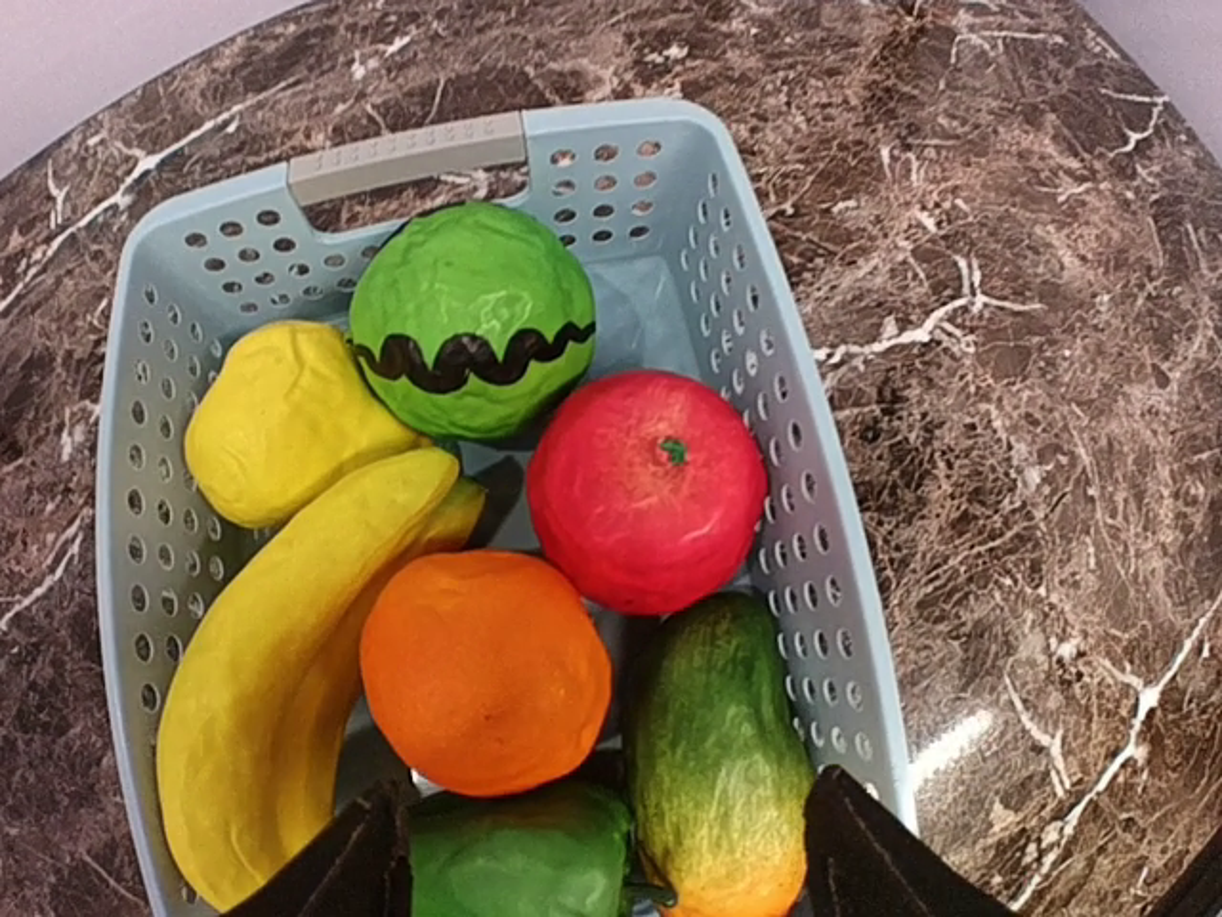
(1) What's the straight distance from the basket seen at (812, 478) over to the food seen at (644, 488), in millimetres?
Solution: I get 48 millimetres.
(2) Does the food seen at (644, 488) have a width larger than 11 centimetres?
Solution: No.
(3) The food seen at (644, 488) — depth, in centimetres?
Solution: Approximately 17.4 centimetres.
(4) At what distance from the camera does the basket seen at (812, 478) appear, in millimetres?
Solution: Its depth is about 176 millimetres.
